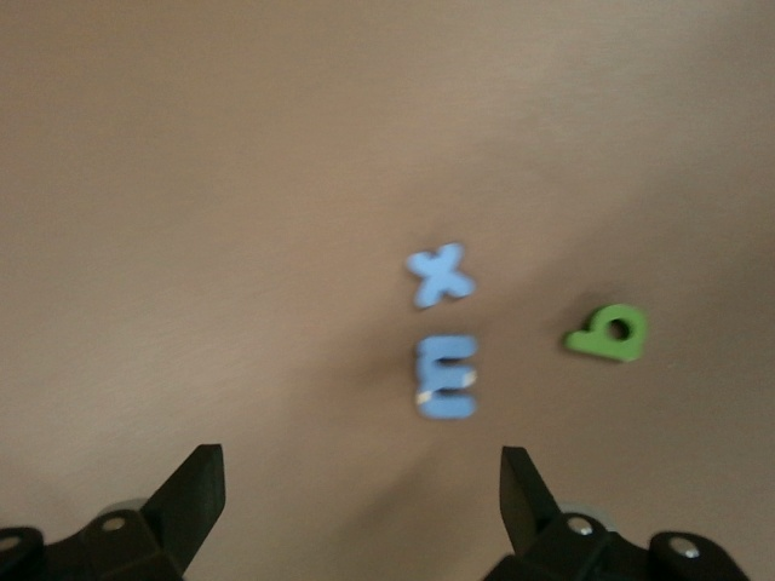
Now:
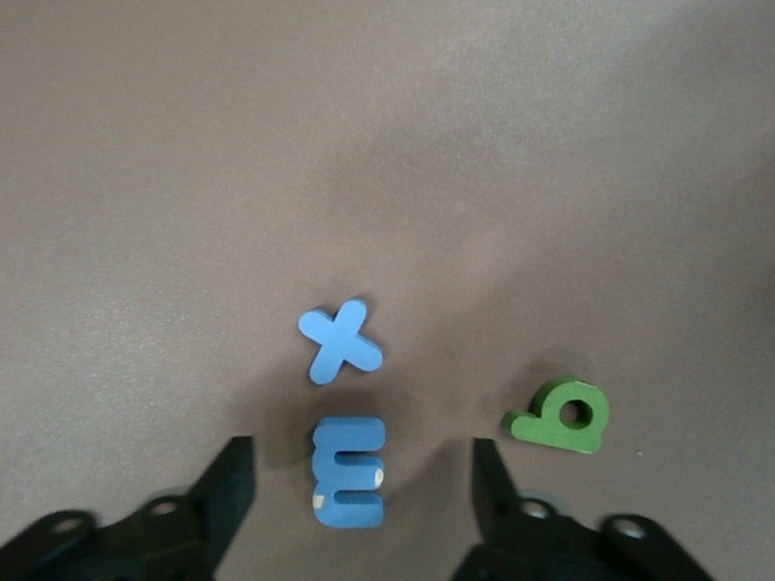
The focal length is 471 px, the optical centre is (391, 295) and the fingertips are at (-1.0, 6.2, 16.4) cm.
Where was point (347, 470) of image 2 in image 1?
[445, 374]
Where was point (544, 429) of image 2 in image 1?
[593, 341]
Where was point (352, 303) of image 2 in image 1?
[450, 246]
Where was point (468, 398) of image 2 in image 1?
[535, 320]
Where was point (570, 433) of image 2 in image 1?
[614, 345]
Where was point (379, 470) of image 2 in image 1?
[469, 373]
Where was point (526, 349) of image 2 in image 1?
[580, 281]
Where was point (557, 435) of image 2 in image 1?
[604, 346]
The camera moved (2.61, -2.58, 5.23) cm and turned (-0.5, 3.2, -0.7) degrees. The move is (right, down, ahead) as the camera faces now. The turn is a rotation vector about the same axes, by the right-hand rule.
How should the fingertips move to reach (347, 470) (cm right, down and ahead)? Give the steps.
In image 1: (445, 374)
Lens distortion: small
Without the rotation = (445, 374) rotated by (0.5, -3.2, 0.7) degrees = (417, 370)
Disparity in y = 370 - 470 = -100 px
Pixels from centre = 370 - 295 = 75 px
Depth = (focal length × move down - pixels from centre × move ahead) / disparity = (471 × (-2.58) - 75 × 5.23) / (-100) = (-1215.18 - 392.25) / (-100) = -1607.43 / (-100) = 16.1 cm
Right of the camera = (x - centre x) × depth / focal length = (347 - 391) × 16.1 / 471 = -1.5 cm
Down from the camera = (y - centre y) × depth / focal length = (470 - 295) × 16.1 / 471 = 6.0 cm
From the fingertips = (right, down, depth) - fingertips = (-1.5, 6.0, 16.1) - (-1.0, 6.2, 16.4) = (-0.5, -0.2, -0.3) cm
Between the fingers? yes
